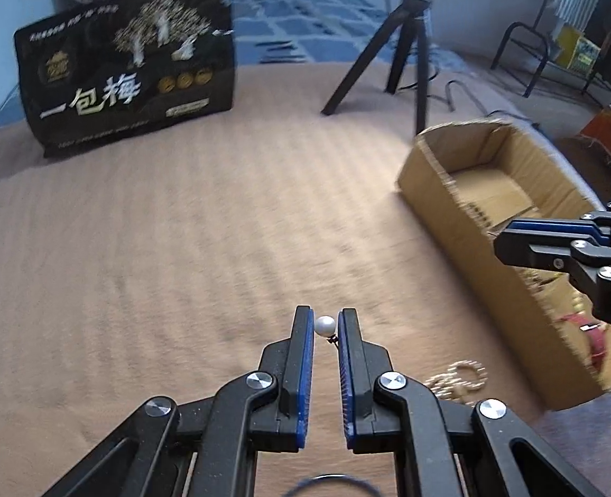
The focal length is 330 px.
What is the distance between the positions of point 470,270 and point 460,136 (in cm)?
13.8

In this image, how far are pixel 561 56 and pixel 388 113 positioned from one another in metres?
2.04

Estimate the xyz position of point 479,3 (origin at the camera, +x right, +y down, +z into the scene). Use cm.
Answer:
(103.7, -148.4, 135.2)

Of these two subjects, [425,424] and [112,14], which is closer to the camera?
[425,424]

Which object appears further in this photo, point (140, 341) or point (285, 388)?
point (140, 341)

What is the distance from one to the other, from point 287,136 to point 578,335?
324mm

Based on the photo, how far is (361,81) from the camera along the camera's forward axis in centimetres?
43.0

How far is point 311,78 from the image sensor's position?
0.41 m

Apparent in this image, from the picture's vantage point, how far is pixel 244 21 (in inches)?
23.29

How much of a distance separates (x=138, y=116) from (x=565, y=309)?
0.47 meters

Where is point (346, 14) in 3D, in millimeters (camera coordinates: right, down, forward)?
(106, -639, 723)

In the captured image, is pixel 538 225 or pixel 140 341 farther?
pixel 140 341

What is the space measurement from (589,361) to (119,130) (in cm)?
46.5

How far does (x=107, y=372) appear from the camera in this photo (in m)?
0.18

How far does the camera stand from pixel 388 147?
34.0 cm

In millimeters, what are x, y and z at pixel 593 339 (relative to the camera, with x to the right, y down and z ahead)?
(195, 65, 151)

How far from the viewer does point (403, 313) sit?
0.23 m

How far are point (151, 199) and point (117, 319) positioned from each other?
0.11m

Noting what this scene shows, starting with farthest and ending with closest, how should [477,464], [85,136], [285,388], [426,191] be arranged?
[85,136] > [426,191] > [285,388] > [477,464]

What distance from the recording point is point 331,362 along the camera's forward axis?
0.661 ft

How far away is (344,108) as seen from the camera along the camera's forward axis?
37.9cm

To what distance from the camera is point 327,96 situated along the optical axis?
1.275 ft

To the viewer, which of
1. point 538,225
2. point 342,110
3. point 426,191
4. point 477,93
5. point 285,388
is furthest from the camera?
point 477,93
